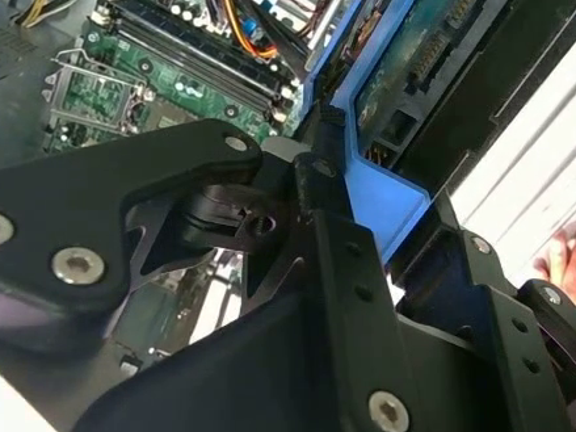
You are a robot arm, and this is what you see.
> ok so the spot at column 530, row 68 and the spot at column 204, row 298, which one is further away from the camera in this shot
spot at column 204, row 298
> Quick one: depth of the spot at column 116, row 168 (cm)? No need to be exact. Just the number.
9
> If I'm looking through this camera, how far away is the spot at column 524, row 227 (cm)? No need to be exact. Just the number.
48
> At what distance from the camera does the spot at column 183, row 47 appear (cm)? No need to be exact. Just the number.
40
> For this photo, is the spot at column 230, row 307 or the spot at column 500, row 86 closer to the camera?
spot at column 500, row 86
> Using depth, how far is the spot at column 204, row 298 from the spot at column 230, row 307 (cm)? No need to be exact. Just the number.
3
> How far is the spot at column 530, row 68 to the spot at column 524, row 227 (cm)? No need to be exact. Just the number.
41
